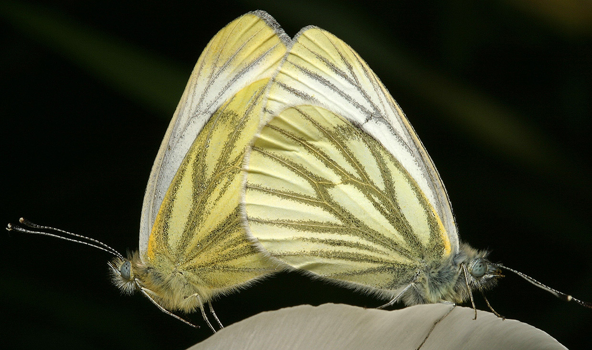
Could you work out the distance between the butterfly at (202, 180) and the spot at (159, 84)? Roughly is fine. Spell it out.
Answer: One centimetre
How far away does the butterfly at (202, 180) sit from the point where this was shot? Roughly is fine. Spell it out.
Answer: Seven centimetres
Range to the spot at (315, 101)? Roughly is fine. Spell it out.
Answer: Seven centimetres
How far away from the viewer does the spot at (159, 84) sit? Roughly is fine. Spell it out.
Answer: Seven centimetres
